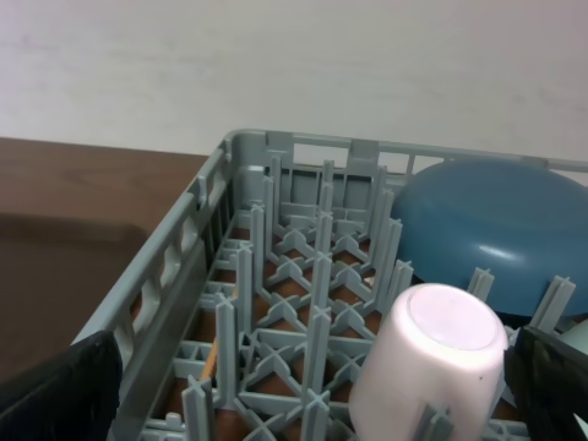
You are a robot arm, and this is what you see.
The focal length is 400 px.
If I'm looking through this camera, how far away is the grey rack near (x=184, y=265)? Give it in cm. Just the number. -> 29.6
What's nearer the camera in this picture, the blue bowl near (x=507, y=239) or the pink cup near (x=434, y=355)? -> pink cup
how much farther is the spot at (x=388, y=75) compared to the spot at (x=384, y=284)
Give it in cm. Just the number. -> 21.1
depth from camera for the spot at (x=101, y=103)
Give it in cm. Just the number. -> 59.9
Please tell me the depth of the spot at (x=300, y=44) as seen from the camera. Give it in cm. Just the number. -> 53.8
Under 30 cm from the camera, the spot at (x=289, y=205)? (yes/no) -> No.
